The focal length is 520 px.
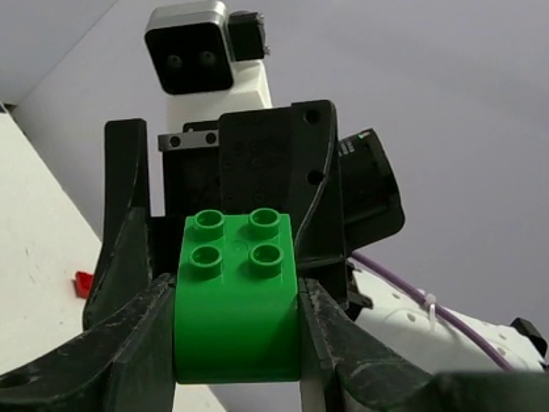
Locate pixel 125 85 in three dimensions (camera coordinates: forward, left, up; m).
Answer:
(0.868, 0.251, 0.202)

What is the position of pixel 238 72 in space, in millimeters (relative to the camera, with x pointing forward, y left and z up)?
(281, 20, 72)

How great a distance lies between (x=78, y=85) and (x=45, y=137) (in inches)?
4.39

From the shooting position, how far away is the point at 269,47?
806mm

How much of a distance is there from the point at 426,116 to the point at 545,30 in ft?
0.609

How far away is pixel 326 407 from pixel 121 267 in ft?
0.502

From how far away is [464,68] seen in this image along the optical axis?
2.424 ft

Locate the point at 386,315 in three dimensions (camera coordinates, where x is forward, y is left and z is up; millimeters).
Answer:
(377, -82, -80)

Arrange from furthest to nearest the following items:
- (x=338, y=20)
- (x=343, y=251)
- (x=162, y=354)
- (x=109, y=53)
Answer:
(x=109, y=53)
(x=338, y=20)
(x=343, y=251)
(x=162, y=354)

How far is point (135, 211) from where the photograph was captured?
0.791ft

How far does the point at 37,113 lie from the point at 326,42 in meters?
0.522

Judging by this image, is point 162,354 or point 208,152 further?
point 208,152

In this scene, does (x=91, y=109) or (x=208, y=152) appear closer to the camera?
(x=208, y=152)

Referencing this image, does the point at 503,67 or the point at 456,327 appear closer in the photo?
the point at 456,327

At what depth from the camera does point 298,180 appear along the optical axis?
23.6cm

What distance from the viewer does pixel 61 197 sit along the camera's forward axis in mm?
820

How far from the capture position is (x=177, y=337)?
12.6 centimetres

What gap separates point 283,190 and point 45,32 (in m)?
0.724

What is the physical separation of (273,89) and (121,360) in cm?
75.3

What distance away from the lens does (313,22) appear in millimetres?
787

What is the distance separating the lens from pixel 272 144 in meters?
0.254

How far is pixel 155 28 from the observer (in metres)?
0.261

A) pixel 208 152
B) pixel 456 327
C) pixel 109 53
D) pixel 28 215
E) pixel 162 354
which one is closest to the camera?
pixel 162 354
